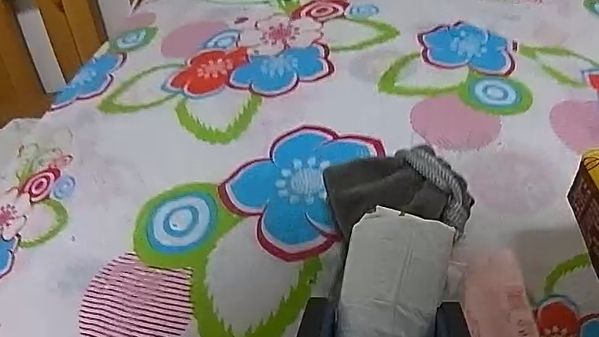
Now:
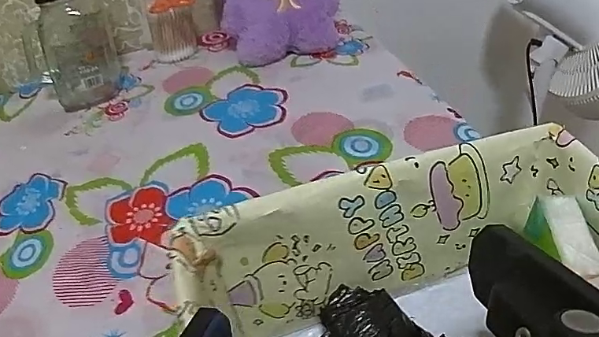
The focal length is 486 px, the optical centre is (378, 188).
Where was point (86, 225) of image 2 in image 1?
[568, 85]
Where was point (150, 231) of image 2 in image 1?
out of view
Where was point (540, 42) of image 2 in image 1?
out of view
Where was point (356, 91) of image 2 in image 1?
out of view
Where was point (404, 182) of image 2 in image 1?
out of view
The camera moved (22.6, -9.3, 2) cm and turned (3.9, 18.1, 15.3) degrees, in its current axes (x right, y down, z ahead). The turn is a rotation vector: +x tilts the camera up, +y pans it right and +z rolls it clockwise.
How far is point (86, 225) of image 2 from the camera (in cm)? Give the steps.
Same point in image 1: (568, 85)
Lens distortion: too large to triangulate
Estimated depth ≈ 31.6 cm
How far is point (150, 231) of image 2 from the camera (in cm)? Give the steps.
Same point in image 1: out of view, so can't triangulate
Estimated depth ≈ 31.3 cm
